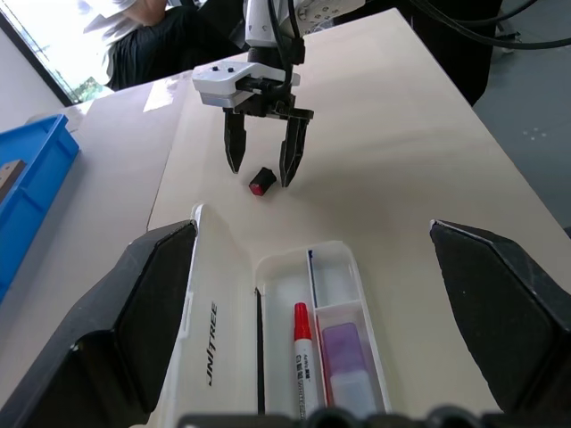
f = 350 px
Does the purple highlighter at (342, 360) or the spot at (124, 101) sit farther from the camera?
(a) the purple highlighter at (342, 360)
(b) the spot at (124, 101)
(b)
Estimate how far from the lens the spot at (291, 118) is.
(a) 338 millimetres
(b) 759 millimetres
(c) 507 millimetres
(a)
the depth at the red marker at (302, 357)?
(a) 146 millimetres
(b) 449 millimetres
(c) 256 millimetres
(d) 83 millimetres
(c)
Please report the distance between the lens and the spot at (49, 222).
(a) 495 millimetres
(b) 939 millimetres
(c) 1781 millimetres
(a)
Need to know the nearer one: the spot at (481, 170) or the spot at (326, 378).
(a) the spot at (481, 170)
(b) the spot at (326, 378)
(b)
